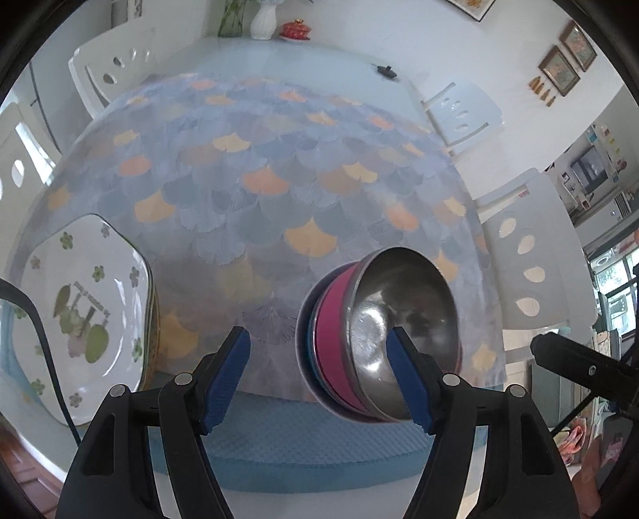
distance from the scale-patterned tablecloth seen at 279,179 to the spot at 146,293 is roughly 210mm
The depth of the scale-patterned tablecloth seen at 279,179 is 297mm.
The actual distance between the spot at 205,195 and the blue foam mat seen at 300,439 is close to 279mm.
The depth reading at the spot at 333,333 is 132mm.
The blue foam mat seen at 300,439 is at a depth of 186mm.
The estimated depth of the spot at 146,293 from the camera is 158mm.
